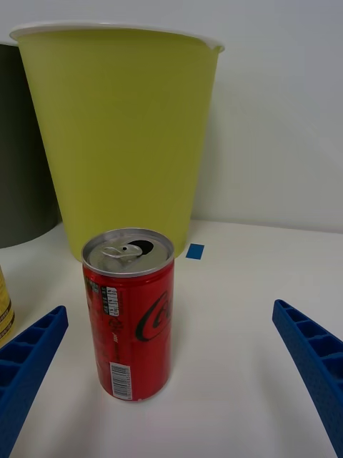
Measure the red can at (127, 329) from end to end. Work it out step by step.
Real size ≈ 10.9 cm
Opposite edges: (127, 228), (127, 399)
Size in the image = 399 − 228 = 171 px
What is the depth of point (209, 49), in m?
0.246
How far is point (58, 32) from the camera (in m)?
0.211
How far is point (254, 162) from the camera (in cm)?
40.5
